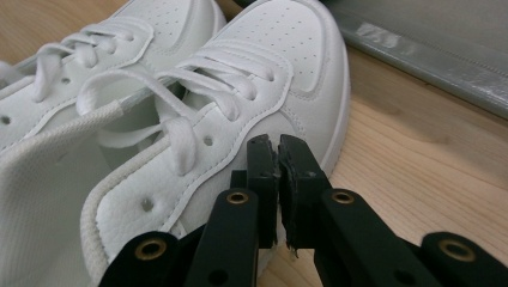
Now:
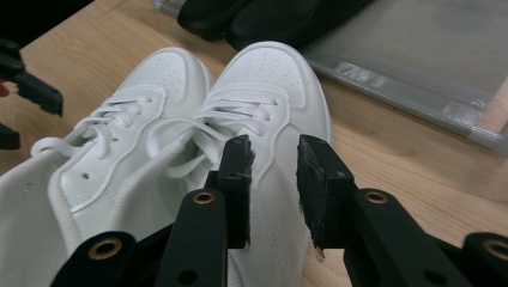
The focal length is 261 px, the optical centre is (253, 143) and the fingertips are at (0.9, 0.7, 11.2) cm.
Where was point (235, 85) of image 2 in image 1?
[233, 42]
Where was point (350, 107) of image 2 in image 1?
[372, 79]
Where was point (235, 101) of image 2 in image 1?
[221, 63]
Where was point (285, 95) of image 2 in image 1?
[290, 69]
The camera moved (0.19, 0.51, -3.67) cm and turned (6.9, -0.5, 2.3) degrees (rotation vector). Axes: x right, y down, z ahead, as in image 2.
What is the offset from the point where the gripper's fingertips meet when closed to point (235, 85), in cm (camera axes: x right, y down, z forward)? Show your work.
In image 1: (233, 42)
Lens distortion: small
Without the rotation = (233, 42) rotated by (-6.9, 0.5, -2.3) degrees = (233, 78)
Disparity in y = 78 - 85 = -7 px, too small to triangulate
Depth: about 18.6 cm
Right of the camera = (x - centre x) * depth / focal length = (235 - 253) * 18.6 / 261 = -1.3 cm
Down from the camera = (y - centre y) * depth / focal length = (85 - 143) * 18.6 / 261 = -4.1 cm
Offset = (right, down, depth) - fingertips = (-1.3, -4.1, 18.6) - (0.9, 0.7, 11.2) = (-2.2, -4.8, 7.4) cm
Between the fingers? no
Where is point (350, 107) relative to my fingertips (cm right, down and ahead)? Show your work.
In image 1: (372, 79)
Lens distortion: small
Without the rotation = (372, 79) rotated by (-6.9, 0.5, -2.3) degrees = (370, 107)
Disparity in x = 370 - 350 = 20 px
Pixels from centre = 370 - 253 = 117 px
Depth = (focal length * move right - pixels from centre * move ahead) / disparity = (261 * 0.19 - 117 * (-3.67)) / 20 = (49.59 - (-429.39)) / 20 = 478.98 / 20 = 23.9 cm
Right of the camera = (x - centre x) * depth / focal length = (350 - 253) * 23.9 / 261 = 8.9 cm
Down from the camera = (y - centre y) * depth / focal length = (107 - 143) * 23.9 / 261 = -3.3 cm
Offset = (right, down, depth) - fingertips = (8.9, -3.3, 23.9) - (0.9, 0.7, 11.2) = (8.0, -4.0, 12.7) cm
Between the fingers? no
